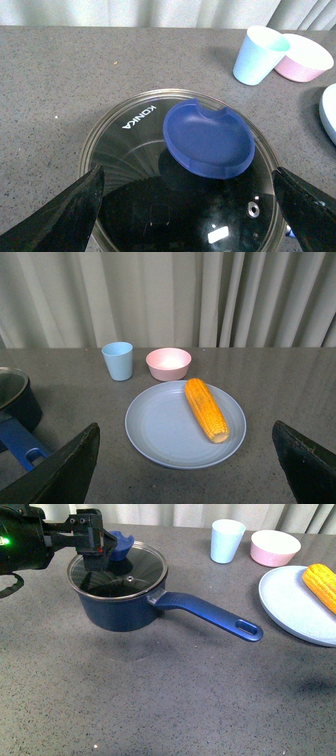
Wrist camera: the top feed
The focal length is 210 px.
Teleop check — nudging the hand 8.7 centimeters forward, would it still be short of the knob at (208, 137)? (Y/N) N
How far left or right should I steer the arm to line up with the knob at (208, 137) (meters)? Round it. 0.02 meters to the right.
